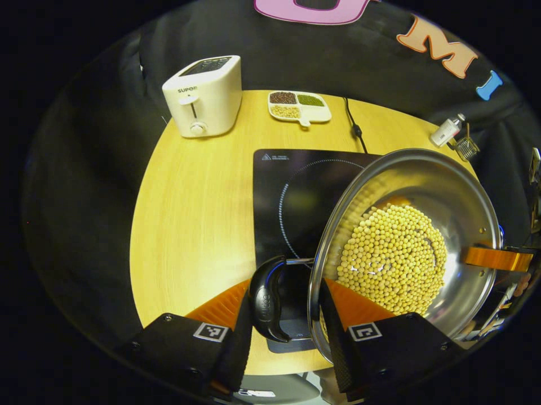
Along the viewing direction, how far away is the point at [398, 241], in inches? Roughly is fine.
7 in
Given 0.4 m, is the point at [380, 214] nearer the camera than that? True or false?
true
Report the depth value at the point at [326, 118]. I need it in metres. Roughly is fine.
0.33 m
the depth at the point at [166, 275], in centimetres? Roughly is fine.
21 cm
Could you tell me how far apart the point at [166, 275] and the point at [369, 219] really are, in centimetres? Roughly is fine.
28 cm
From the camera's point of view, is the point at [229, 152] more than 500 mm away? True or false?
false
